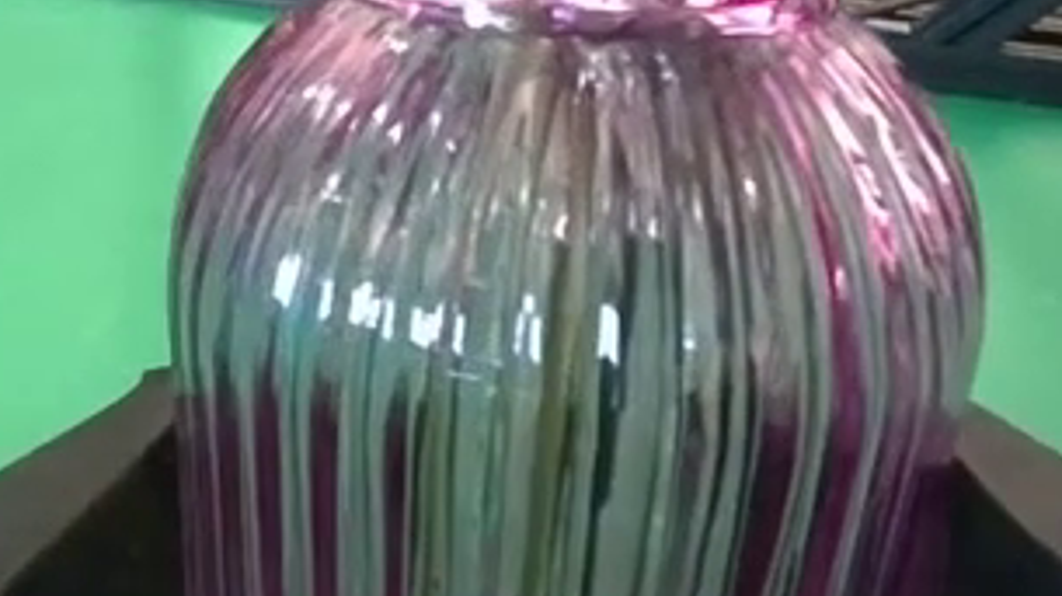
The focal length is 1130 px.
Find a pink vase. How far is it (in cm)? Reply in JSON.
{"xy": [576, 280], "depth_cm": 7.1}
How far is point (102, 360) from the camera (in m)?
0.232
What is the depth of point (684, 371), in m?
0.071
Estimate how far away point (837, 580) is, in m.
0.079
